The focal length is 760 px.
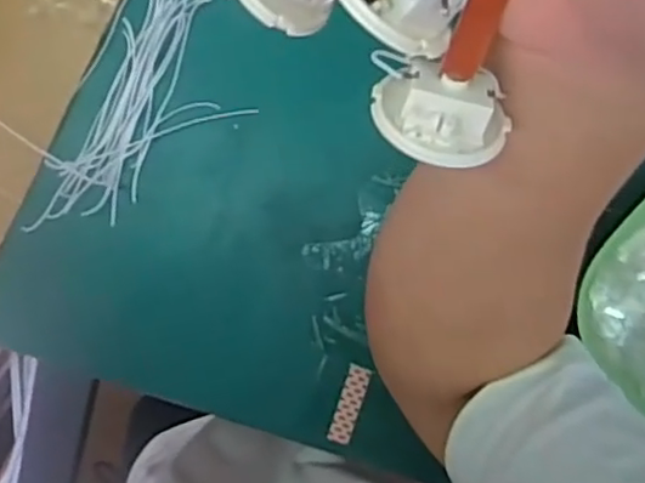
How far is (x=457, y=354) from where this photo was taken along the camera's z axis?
322 mm

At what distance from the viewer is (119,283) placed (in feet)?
1.46

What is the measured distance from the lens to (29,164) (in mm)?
443

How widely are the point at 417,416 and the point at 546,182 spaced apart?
6.87 inches

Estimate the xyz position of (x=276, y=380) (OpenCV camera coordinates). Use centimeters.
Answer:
(-2.7, 8.1, 44.4)

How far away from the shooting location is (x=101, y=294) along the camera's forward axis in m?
0.45

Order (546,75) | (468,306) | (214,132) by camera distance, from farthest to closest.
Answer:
(214,132)
(468,306)
(546,75)

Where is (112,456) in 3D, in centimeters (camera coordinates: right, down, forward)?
(-19.5, 20.0, 71.2)

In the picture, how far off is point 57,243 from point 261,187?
12.3 cm

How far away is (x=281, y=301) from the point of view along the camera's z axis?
1.444ft

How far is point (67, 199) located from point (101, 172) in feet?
0.08

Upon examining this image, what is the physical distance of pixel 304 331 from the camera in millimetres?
438

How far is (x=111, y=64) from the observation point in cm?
43.7

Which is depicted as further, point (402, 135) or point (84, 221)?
point (84, 221)

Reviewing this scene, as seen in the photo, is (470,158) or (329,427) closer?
(470,158)

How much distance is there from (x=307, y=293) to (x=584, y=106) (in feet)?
0.84

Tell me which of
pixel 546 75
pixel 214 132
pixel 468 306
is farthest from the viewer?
pixel 214 132

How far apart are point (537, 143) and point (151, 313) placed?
0.947ft

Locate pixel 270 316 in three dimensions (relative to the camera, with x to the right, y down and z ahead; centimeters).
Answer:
(-3.0, 4.3, 44.3)

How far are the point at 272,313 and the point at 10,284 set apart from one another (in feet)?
0.51

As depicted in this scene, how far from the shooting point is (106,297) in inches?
17.57

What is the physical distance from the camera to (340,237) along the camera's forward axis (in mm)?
431

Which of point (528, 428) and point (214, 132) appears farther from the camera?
point (214, 132)
